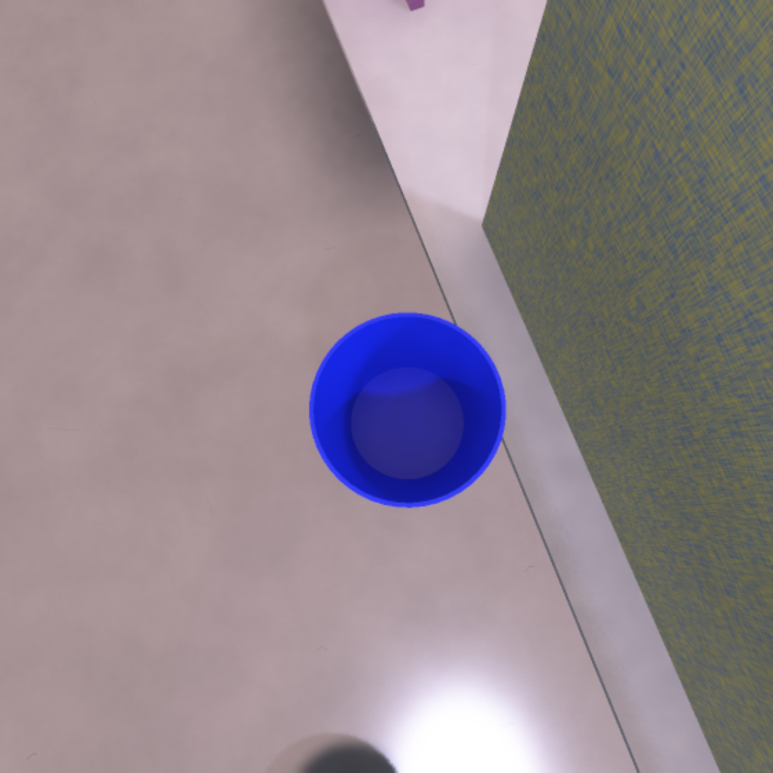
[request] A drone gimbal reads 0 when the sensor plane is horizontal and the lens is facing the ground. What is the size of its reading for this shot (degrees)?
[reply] 11
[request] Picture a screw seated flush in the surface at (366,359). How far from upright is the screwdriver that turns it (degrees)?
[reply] 80
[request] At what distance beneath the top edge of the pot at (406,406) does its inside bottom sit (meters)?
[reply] 0.073
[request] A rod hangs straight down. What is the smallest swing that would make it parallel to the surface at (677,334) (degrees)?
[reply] 0
